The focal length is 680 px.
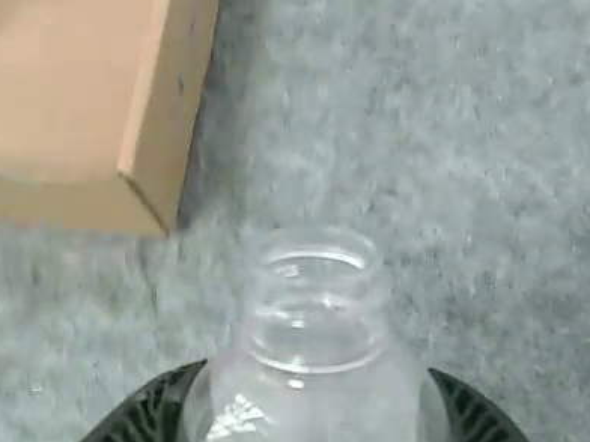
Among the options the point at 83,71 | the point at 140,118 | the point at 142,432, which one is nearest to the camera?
the point at 142,432

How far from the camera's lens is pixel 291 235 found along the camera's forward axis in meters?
0.25

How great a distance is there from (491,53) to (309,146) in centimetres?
8.2

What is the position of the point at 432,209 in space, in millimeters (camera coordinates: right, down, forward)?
(51, -4, 252)

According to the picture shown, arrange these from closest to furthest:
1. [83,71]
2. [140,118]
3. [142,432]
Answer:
1. [142,432]
2. [140,118]
3. [83,71]

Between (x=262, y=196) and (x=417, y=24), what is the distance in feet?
0.31

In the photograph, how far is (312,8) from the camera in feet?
0.94

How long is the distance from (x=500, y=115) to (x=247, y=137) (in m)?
0.10

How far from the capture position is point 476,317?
23.5 centimetres

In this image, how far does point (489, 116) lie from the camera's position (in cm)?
26.3

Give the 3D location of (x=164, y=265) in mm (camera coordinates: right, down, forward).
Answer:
(-48, 17, 253)

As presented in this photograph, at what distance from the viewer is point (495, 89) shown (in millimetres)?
267

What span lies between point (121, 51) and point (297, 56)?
7.3 cm

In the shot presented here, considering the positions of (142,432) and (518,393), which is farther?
(518,393)

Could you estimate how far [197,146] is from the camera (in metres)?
0.27

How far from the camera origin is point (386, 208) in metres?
0.25

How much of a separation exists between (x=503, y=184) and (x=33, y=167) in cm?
18.1

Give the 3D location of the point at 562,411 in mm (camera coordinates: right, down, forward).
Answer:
(89, 63, 220)

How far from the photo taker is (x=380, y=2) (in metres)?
0.29

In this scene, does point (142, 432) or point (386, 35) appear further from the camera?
point (386, 35)

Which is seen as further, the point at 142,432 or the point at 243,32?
the point at 243,32

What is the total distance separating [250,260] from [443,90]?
101mm

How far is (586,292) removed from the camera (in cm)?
23.3
